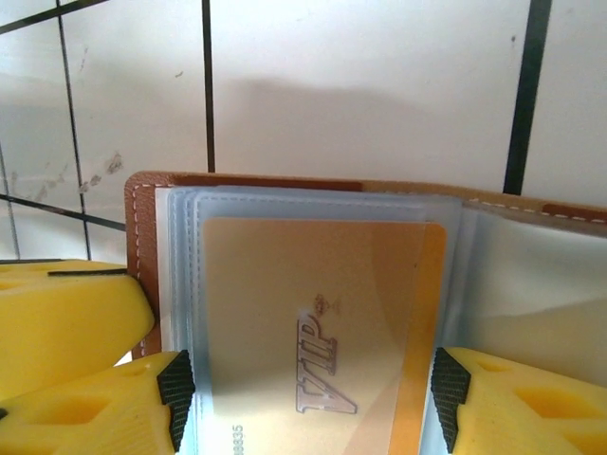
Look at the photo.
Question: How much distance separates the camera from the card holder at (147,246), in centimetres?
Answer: Roughly 9.2cm.

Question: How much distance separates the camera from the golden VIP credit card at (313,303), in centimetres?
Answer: Roughly 8.8cm.

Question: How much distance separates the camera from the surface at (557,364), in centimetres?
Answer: Roughly 8.3cm.

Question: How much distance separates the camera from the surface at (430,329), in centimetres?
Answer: Roughly 8.7cm.

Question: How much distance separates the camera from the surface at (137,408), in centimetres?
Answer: Roughly 6.8cm.

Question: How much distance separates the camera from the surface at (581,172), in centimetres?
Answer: Roughly 7.9cm.

